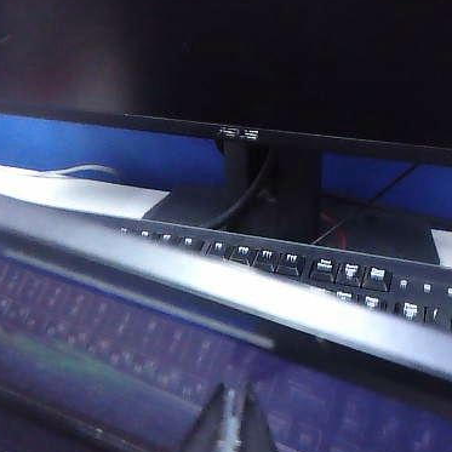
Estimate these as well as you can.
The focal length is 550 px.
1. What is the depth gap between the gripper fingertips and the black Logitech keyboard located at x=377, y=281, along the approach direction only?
23.2 cm
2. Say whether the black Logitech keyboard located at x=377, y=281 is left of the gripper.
nope
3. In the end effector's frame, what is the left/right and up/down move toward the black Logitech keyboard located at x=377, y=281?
6.9 cm to the right, 18.5 cm down
